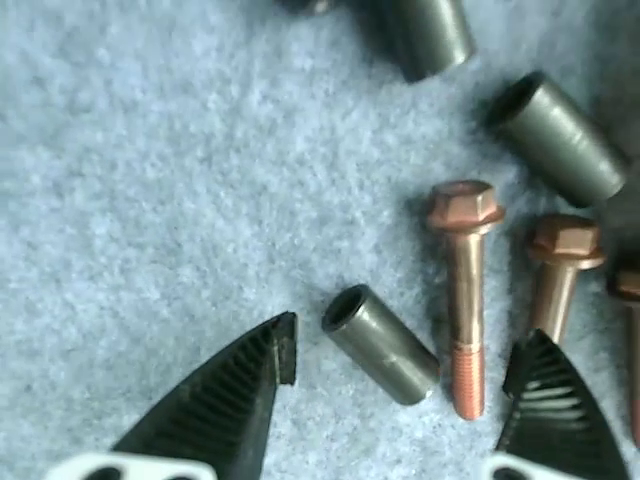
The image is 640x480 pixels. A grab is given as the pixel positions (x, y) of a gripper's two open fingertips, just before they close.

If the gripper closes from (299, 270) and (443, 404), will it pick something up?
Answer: Yes

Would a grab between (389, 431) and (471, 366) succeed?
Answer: No

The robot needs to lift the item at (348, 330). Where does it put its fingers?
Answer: [[287, 266], [458, 405]]

